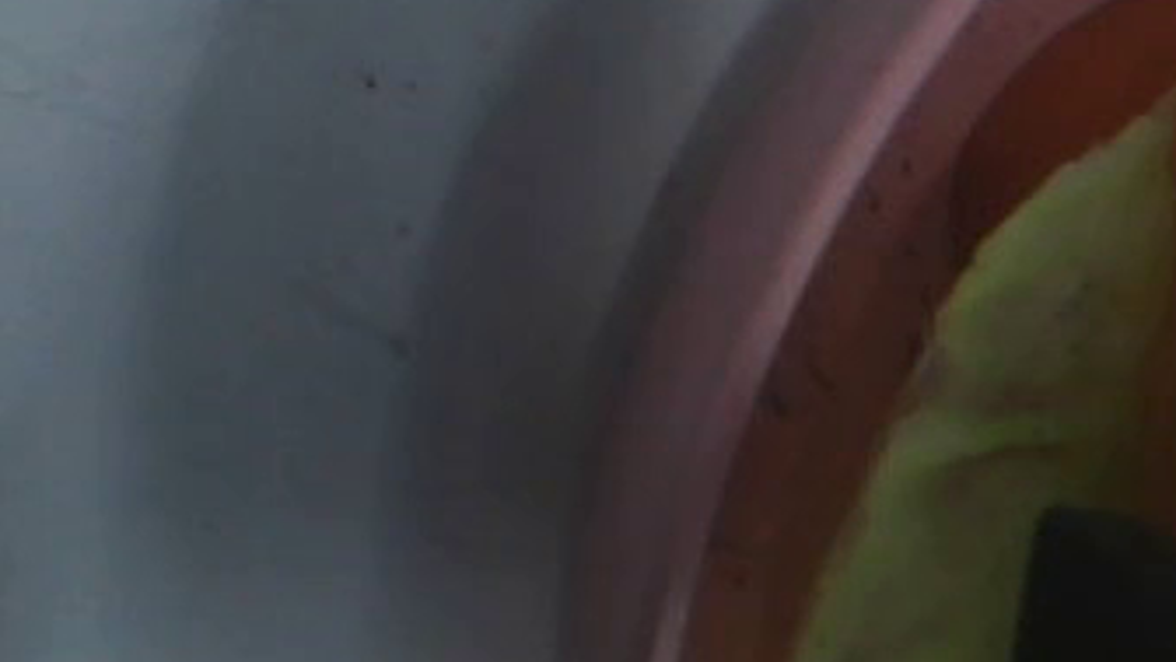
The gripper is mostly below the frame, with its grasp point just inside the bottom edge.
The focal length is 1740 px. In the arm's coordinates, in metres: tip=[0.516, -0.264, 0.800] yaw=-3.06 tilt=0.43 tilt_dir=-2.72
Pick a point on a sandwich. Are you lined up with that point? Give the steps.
Sandwich: at (922, 607)
Spot straight below the gripper: (315, 448)
Error right in the image ≈ 0.051 m
Error up in the image ≈ -0.015 m
Image right, in the arm's axes = (cos(yaw), sin(yaw)) = (cos(-3.06), sin(-3.06)) = (-0.997, -0.082)
Image up, in the arm's axes = (-sin(yaw), cos(yaw)) = (0.082, -0.997)
Move = error right × image right + error up × image up = 0.051 × (-0.997, -0.082) + (-0.015) × (0.082, -0.997) = (-0.052, 0.011) m
Target = tip + move = (0.516, -0.264) + (-0.052, 0.011) = (0.464, -0.253) m
Length of the move = √((-0.052)² + 0.011²) = 0.053 m
Lined up (within 0.02 m)? 0.053 ≥ 0.02, so no
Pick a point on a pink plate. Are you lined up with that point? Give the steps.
Pink plate: at (852, 292)
Spot straight below the gripper: (315, 448)
Error right in the image ≈ 0.046 m
Error up in the image ≈ 0.013 m
Image right, in the arm's axes = (cos(yaw), sin(yaw)) = (cos(-3.06), sin(-3.06)) = (-0.997, -0.082)
Image up, in the arm's axes = (-sin(yaw), cos(yaw)) = (0.082, -0.997)
Move = error right × image right + error up × image up = 0.046 × (-0.997, -0.082) + 0.013 × (0.082, -0.997) = (-0.045, -0.017) m
Target = tip + move = (0.516, -0.264) + (-0.045, -0.017) = (0.471, -0.281) m
Length of the move = √((-0.045)² + (-0.017)²) = 0.048 m
Lined up (within 0.02 m)? 0.048 ≥ 0.02, so no
